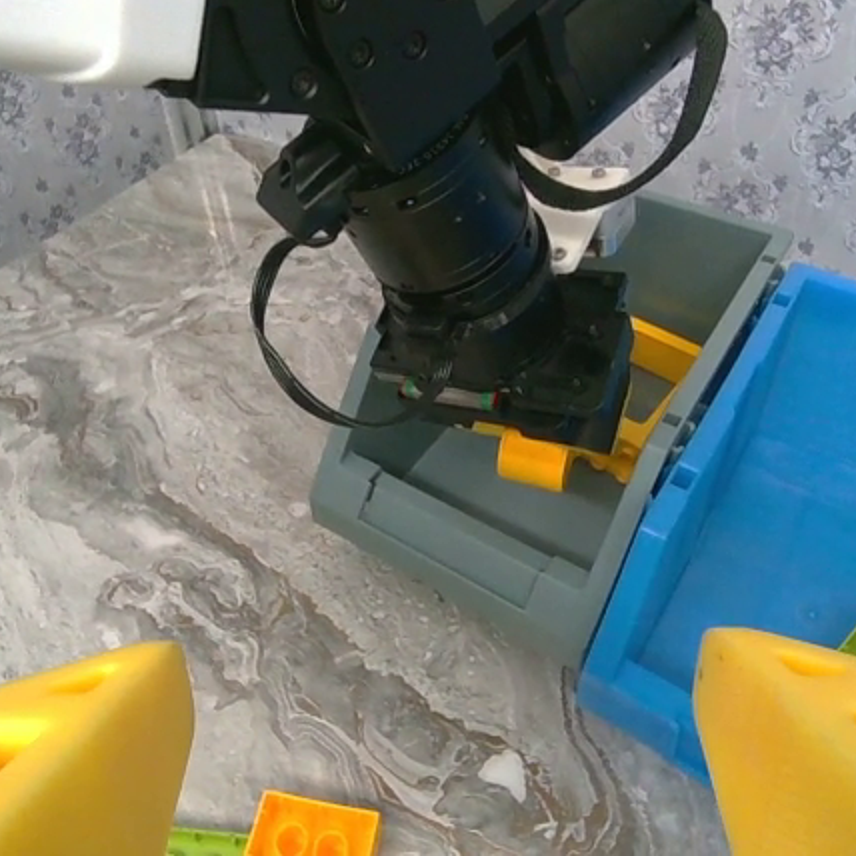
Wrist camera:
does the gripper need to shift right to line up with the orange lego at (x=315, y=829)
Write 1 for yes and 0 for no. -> 0
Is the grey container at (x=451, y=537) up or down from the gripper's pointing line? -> down
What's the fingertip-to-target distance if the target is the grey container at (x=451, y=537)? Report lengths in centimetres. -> 26.8 centimetres
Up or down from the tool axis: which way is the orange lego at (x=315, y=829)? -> down
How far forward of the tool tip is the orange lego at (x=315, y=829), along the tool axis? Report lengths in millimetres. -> 129 millimetres
